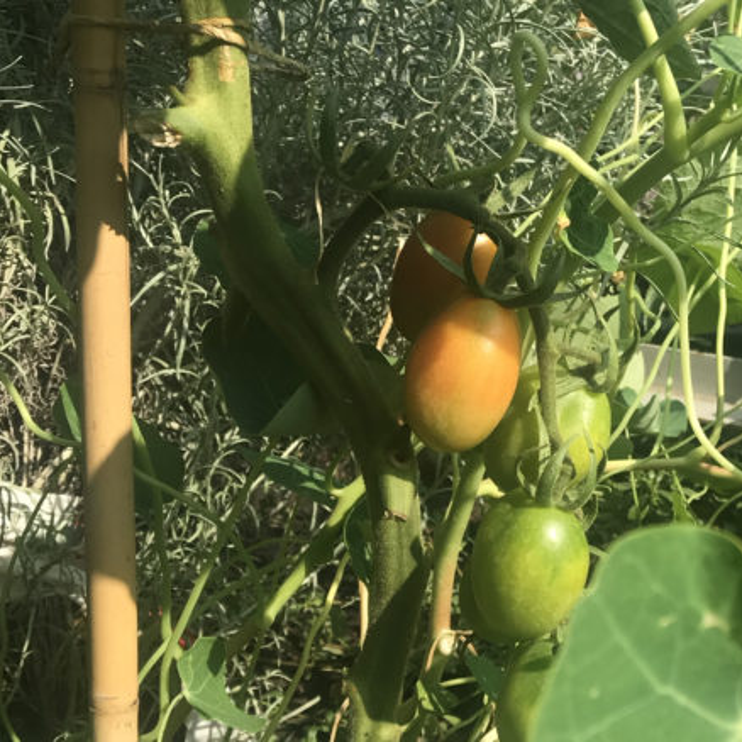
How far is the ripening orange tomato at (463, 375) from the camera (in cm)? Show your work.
Edges: (463, 298), (463, 452)
Real span ≈ 6.9 cm
Span in pixels = 452 - 298 = 154 px
Focal length ≈ 990 px
Distance = focal length × real span / span in pixels = 990 × 6.9 / 154 = 44.4 cm
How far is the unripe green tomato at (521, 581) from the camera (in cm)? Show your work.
Edges: (528, 503), (528, 641)
Real span ≈ 6.1 cm
Span in pixels = 641 - 503 = 138 px
Distance = focal length × real span / span in pixels = 990 × 6.1 / 138 = 43.8 cm
